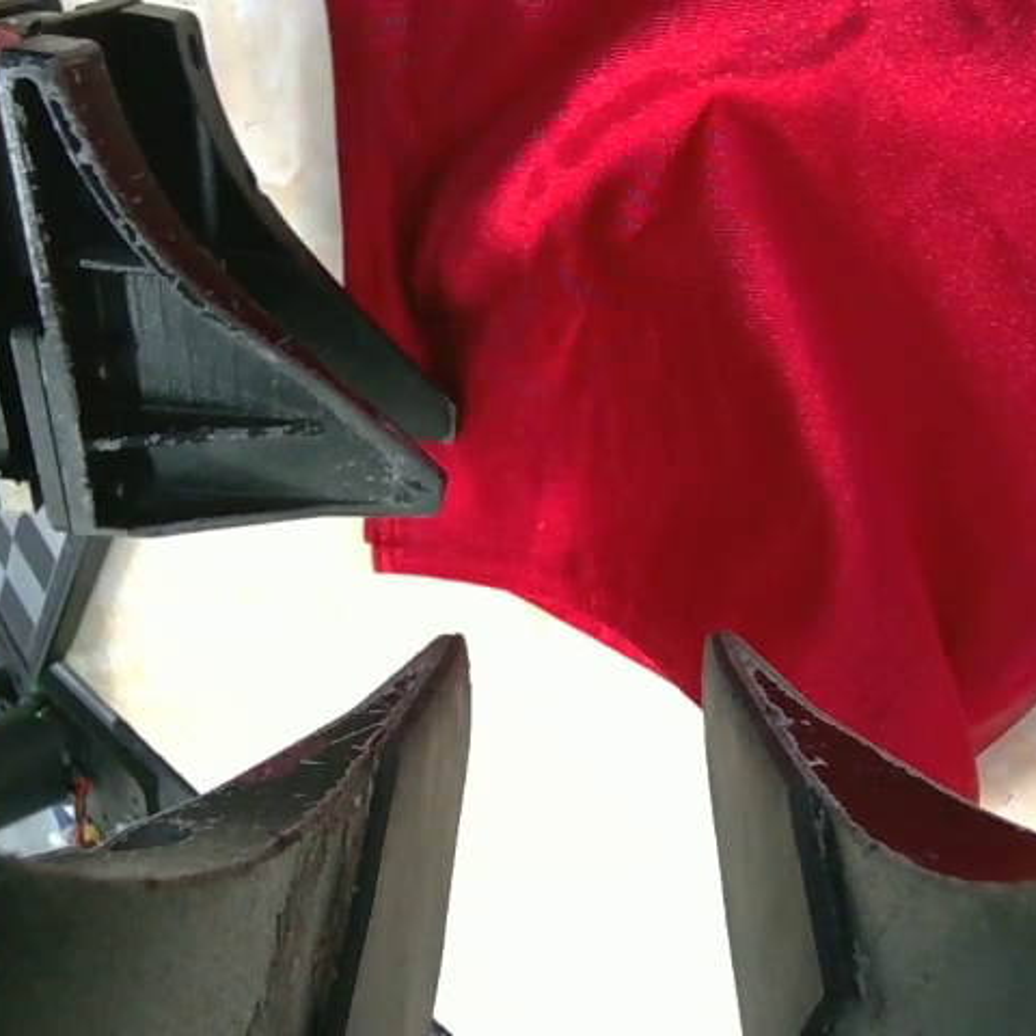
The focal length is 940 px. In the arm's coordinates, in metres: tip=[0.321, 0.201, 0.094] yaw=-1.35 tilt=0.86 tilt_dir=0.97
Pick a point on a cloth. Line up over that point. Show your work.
Cloth: at (855, 279)
Where the gripper would land: (806, 541)
Offset right in the picture ≈ 0.008 m
Offset up in the picture ≈ 0.057 m
Picture right, in the arm's axes = (cos(yaw), sin(yaw)) = (cos(-1.35), sin(-1.35)) = (0.219, -0.976)
Picture up, in the arm's axes = (-sin(yaw), cos(yaw)) = (0.976, 0.219)
Move = offset right × picture right + offset up × picture up = 0.008 × (0.219, -0.976) + 0.057 × (0.976, 0.219) = (0.057, 0.005) m
Target = tip + move = (0.321, 0.201) + (0.057, 0.005) = (0.378, 0.206) m
Length of the move = √(0.057² + 0.005²) = 0.057 m
Lined up to begin with (within 0.02 m)? 0.057 ≥ 0.02, so no
